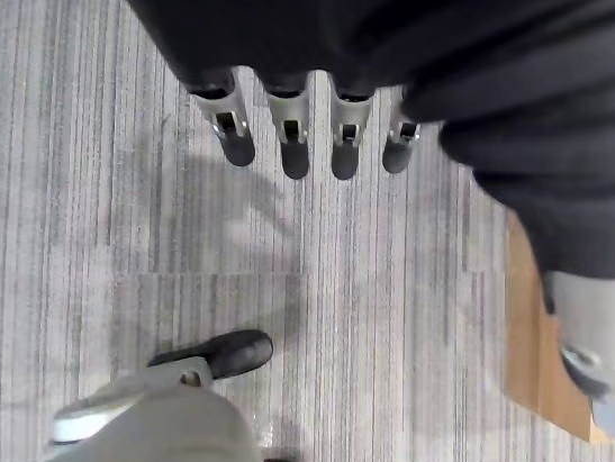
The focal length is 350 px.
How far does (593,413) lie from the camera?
53.3 cm

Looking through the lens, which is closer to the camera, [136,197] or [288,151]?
[288,151]

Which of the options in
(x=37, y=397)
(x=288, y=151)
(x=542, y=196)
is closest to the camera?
(x=542, y=196)

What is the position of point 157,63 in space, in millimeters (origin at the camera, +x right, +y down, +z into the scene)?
(-232, -261, 576)

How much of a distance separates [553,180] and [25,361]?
66.7 centimetres

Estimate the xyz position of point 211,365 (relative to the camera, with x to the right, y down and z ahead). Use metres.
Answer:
(-0.143, 0.204, 0.532)

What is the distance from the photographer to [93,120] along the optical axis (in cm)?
55.7

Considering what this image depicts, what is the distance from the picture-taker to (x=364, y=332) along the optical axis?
1.992 feet

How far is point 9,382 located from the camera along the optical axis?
0.51m

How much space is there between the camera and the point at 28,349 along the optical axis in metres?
0.52

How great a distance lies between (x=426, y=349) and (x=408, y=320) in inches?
2.53

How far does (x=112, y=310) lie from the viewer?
0.54 m

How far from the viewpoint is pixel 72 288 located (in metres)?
0.53

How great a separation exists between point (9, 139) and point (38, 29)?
6.74 inches

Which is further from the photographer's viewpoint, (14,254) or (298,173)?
(14,254)

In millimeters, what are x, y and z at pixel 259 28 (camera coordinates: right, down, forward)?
(-10, -41, 74)

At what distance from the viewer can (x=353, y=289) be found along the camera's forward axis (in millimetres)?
609

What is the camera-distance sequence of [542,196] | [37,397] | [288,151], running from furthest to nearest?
[37,397] > [288,151] > [542,196]

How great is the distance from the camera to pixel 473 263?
25.62 inches

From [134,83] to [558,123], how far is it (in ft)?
2.08

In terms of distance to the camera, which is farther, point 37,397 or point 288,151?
point 37,397

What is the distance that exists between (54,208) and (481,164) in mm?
619

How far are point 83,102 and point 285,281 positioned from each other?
0.41 meters
